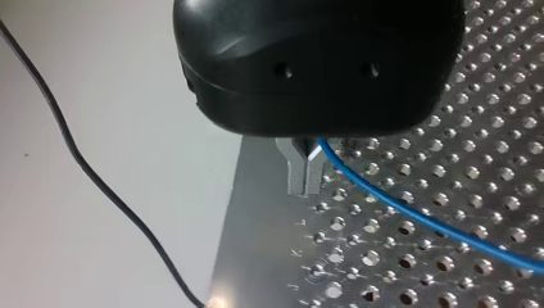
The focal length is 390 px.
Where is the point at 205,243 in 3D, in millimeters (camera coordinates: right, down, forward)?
(-45, 49, 249)

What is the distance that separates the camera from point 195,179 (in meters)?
0.27

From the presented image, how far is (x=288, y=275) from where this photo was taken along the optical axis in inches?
8.98

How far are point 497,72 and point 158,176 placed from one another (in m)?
0.26

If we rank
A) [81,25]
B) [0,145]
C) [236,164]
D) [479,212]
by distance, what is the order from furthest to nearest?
[81,25], [0,145], [236,164], [479,212]

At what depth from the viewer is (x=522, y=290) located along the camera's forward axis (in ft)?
0.68

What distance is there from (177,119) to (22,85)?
0.546 ft

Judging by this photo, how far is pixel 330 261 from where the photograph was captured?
0.751 feet

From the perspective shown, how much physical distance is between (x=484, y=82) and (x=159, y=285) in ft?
0.85

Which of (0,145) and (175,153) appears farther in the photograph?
(0,145)

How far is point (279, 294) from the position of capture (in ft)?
0.73

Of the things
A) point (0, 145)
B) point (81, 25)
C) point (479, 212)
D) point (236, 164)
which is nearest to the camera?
point (479, 212)

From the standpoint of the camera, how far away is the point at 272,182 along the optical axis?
0.26m

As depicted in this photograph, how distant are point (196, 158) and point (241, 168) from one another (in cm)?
3.7

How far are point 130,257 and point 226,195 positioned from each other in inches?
2.85

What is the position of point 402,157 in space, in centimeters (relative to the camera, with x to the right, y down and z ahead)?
(8.3, -0.6, 25.8)

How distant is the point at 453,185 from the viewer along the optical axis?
0.802 feet

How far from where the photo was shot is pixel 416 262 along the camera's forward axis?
222 mm

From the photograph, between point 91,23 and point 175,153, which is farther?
point 91,23

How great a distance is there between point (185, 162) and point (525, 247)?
220mm

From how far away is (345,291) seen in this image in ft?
0.72

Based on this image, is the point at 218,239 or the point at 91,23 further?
the point at 91,23

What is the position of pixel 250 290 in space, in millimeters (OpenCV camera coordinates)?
(-15, 72, 226)
